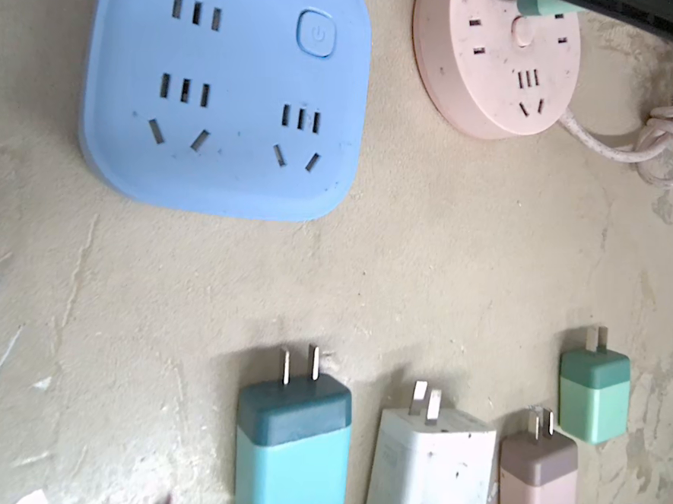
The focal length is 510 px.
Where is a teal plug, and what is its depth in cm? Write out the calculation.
Pixel: (293, 451)
Edge pixels: (235, 439), (349, 443)
Size in the image = sqrt((349 - 235)**2 + (443 - 439)**2) = 114 px
True size ~ 4.5 cm
Depth = focal length * true size / size in the image = 510 * 4.5 / 114 = 20.1 cm
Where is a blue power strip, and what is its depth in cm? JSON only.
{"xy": [230, 60], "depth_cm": 16.7}
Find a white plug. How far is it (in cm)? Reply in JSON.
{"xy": [428, 487], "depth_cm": 22.8}
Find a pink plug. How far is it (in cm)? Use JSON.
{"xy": [538, 478], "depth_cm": 28.3}
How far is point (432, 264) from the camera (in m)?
0.261
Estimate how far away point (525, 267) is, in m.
0.303
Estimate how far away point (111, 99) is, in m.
0.149
